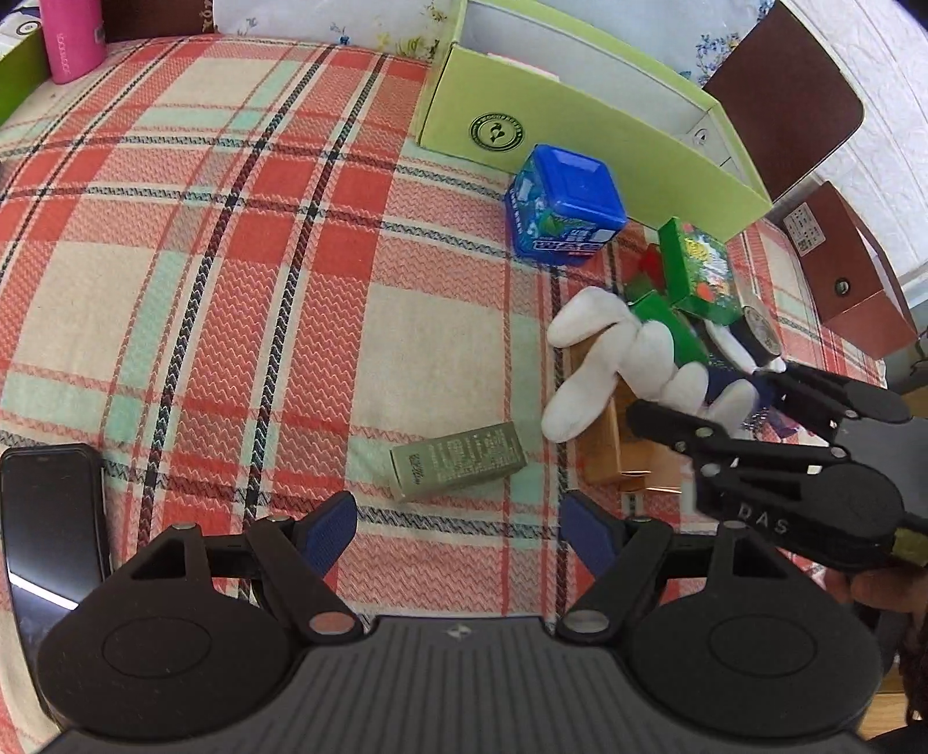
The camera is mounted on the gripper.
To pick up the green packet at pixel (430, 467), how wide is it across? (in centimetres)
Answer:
2.3
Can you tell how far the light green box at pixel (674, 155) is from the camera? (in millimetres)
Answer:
236
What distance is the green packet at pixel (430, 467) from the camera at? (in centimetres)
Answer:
17.9
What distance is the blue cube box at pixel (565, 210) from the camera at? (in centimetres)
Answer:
21.3
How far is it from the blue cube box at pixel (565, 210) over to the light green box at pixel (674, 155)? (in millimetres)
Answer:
114
